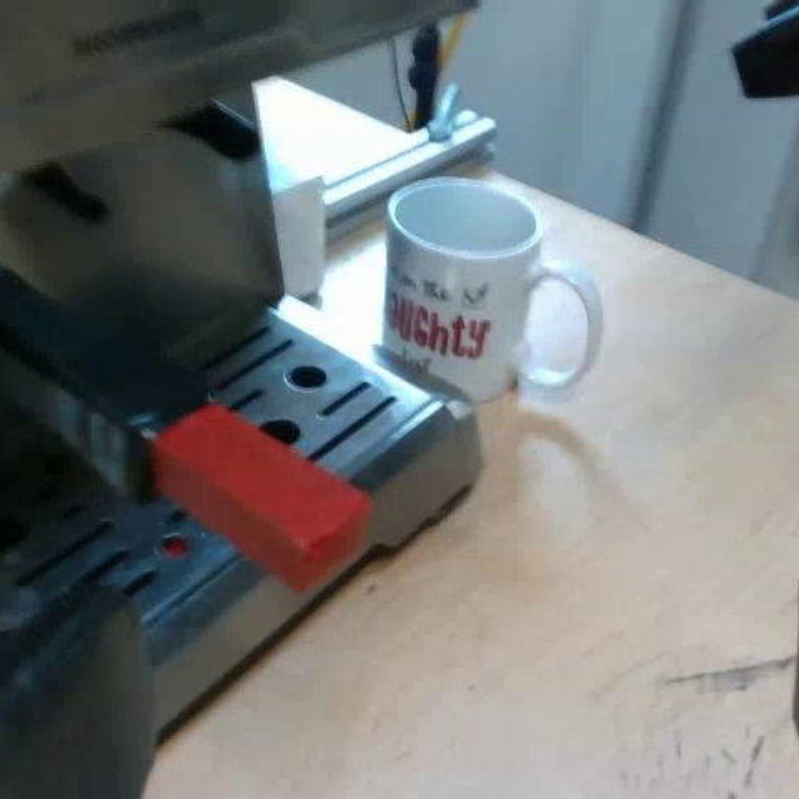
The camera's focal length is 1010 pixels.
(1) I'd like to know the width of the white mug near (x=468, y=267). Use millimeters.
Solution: Probably around 110 mm.
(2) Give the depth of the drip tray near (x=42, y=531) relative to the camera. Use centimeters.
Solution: Looks like 37.8 cm.
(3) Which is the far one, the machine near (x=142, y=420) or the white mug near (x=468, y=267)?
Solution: That would be the white mug.
